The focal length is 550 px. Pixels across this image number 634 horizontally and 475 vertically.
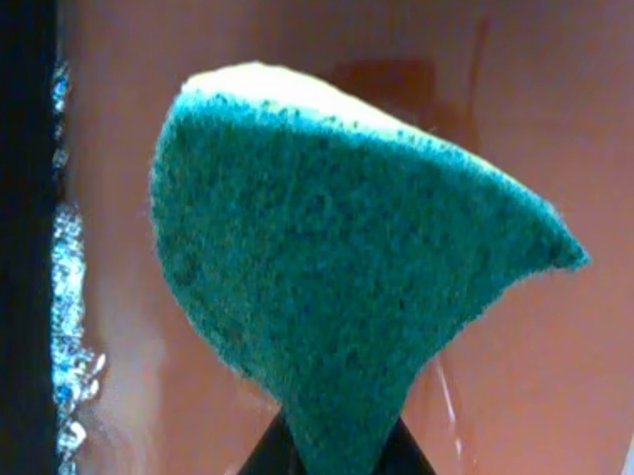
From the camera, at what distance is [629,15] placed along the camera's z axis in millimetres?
124

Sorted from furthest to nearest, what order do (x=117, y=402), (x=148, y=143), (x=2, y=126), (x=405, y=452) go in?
(x=117, y=402)
(x=148, y=143)
(x=2, y=126)
(x=405, y=452)

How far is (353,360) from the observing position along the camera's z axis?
0.070 metres

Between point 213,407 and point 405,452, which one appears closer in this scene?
point 405,452

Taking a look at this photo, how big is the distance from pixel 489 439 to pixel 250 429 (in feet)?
0.231

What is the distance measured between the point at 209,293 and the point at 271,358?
13 mm

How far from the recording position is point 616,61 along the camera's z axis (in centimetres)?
12.7

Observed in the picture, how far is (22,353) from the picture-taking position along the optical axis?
141 mm

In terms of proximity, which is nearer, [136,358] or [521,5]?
[521,5]

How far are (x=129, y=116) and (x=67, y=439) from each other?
0.325 feet

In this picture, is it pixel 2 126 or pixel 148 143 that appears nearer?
pixel 2 126

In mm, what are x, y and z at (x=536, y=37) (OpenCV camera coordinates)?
(53, -48, 128)

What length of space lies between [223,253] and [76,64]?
0.094m

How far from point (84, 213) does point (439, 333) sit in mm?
112

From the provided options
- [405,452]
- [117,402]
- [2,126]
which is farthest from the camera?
[117,402]

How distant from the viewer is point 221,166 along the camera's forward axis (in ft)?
0.220

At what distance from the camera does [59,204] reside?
14.6cm

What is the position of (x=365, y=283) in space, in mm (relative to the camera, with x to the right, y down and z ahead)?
(6, 6, 67)

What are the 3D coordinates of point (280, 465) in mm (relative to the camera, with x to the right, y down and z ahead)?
(-5, 31, 73)

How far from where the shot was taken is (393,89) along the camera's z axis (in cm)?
13.4

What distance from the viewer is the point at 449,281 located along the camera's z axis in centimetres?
6.9

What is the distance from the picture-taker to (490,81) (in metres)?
0.132
